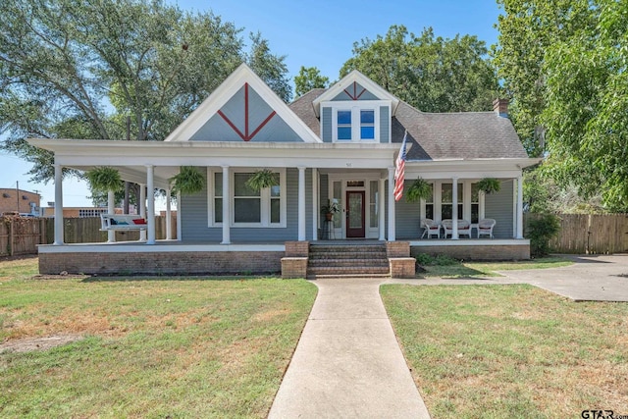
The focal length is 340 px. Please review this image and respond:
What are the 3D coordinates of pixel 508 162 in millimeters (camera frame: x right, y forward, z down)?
(7348, 12930, -1777)

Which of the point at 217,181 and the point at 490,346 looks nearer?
the point at 490,346

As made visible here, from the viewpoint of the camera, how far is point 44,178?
22.7 meters

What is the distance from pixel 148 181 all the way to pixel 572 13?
2345cm

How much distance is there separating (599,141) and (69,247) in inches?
592

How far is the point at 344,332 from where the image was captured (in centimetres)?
509

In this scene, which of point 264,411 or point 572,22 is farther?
point 572,22

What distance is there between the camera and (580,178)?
34.0ft

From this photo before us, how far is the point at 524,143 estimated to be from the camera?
26.8 metres

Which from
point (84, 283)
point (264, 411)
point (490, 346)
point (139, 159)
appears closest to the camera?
point (264, 411)

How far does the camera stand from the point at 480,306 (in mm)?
6305

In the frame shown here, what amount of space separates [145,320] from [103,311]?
3.79ft

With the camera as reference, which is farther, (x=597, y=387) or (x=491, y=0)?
(x=491, y=0)

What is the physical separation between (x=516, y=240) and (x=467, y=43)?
68.3 ft

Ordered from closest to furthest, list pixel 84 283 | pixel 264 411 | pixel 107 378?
pixel 264 411, pixel 107 378, pixel 84 283

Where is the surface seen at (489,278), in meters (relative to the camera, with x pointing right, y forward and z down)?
(4.76, 9.30, 1.86)

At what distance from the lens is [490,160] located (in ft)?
42.2

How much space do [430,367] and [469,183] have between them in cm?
1210

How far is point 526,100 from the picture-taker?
70.2 feet

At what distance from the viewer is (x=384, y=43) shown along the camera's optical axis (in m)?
27.8

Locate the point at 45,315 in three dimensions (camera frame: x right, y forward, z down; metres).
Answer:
(-4.65, 5.93, 1.83)

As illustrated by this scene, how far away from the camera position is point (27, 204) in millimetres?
50906

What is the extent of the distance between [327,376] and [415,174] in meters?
11.0
